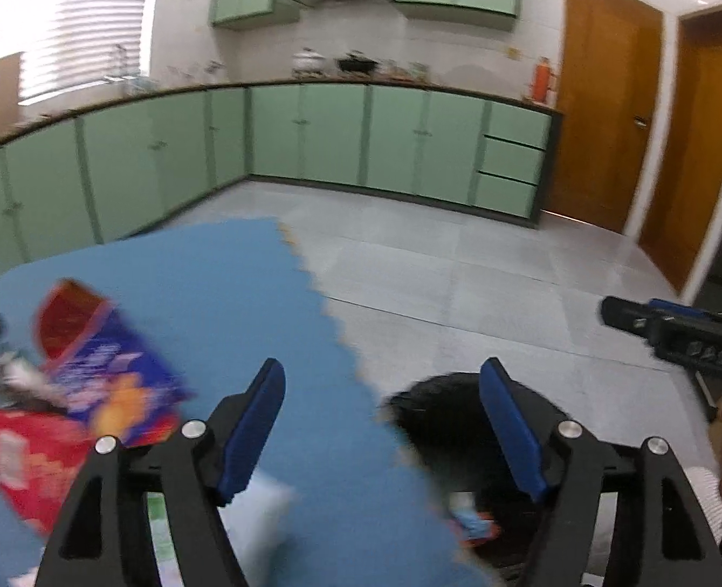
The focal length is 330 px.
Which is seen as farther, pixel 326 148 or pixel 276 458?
pixel 326 148

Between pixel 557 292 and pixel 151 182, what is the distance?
207.3 centimetres

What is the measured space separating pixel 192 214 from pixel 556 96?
8.335 feet

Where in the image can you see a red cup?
(65, 316)

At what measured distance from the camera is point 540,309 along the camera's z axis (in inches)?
45.44

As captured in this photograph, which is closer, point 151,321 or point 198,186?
point 151,321

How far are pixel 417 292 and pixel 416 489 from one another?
1.07 meters

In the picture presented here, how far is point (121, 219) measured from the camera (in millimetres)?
1335

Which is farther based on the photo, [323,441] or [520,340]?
[520,340]

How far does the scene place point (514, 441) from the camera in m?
0.08

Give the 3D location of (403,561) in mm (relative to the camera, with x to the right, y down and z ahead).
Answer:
(17, 124, 116)

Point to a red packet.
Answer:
(19,451)

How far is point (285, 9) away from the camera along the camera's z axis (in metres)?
1.75

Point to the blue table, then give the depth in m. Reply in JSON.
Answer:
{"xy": [251, 294], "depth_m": 0.280}

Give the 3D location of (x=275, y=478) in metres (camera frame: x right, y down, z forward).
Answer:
(-0.046, 0.097, 0.153)

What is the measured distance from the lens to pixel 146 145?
1340mm

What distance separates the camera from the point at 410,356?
932mm

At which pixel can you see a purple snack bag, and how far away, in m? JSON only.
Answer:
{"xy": [111, 375], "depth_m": 0.155}

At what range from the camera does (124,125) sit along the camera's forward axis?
1158mm

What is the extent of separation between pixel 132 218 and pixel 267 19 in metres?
1.84

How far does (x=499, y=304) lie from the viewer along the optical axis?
1166 mm
